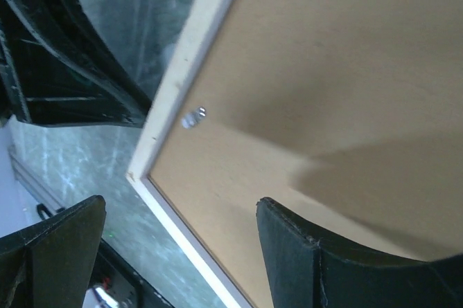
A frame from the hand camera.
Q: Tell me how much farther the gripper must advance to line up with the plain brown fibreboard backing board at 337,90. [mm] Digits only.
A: 27
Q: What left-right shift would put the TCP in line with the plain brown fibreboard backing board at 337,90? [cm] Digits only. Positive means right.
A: 6.9
